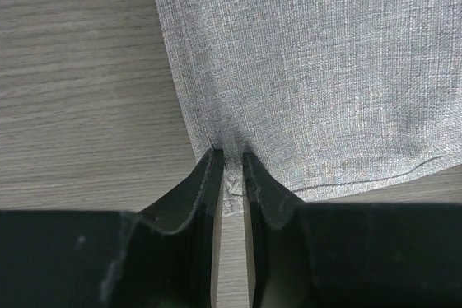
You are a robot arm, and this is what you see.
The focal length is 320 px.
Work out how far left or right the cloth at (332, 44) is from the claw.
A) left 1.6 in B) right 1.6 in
B)

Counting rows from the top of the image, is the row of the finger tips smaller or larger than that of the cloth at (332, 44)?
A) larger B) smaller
A)

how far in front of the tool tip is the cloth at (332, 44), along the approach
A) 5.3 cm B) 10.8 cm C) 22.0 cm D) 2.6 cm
D)

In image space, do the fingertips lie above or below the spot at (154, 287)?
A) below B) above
B)

